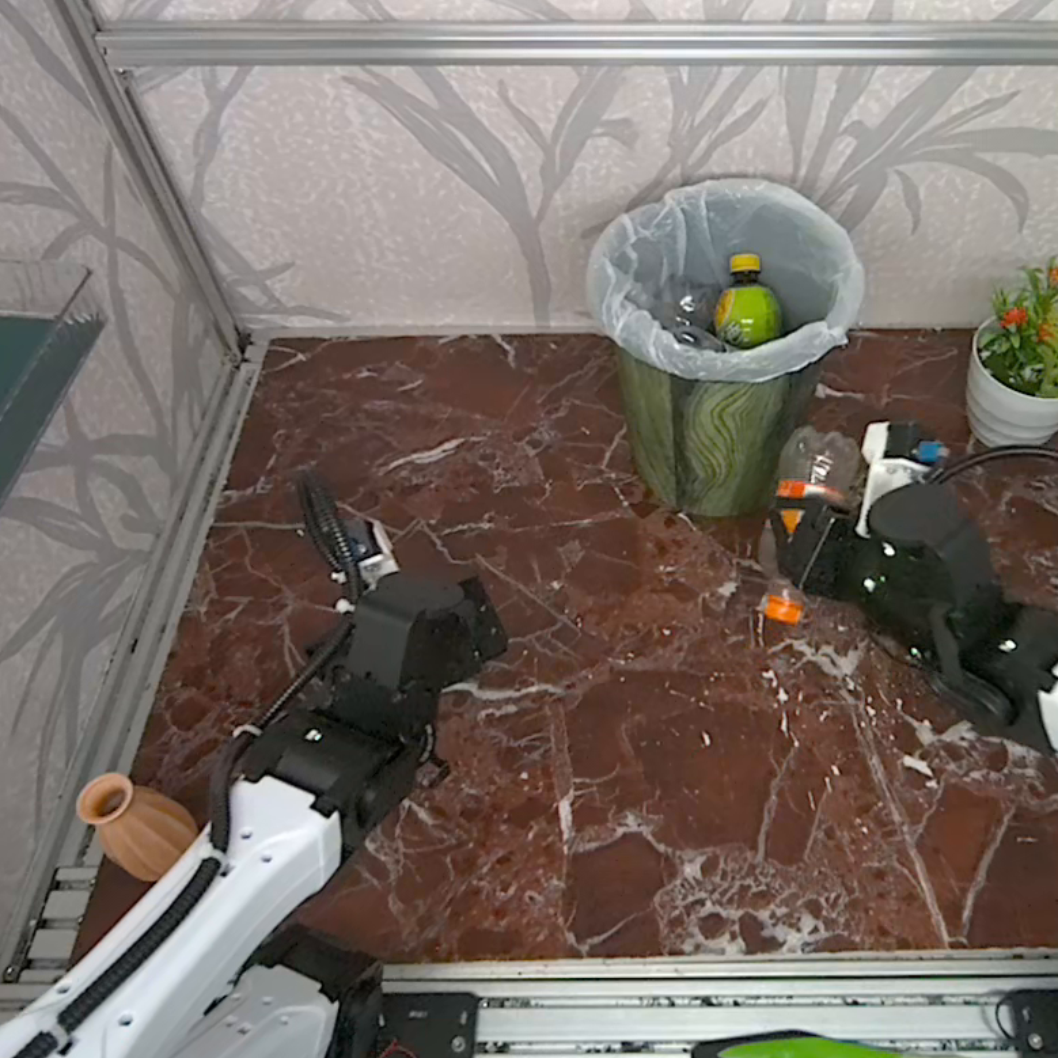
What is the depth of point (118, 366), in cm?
104.3
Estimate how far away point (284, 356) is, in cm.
122.0
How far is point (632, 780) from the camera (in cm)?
88.8
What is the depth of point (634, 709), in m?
0.927
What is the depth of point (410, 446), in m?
1.123
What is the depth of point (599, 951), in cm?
80.2
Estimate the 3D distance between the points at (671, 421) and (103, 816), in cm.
55.2
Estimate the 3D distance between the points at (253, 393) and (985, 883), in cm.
93.1
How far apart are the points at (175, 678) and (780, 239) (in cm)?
71.5
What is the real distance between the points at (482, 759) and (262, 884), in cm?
39.0
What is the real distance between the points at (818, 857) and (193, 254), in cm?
91.3
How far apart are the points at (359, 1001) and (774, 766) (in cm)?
38.5
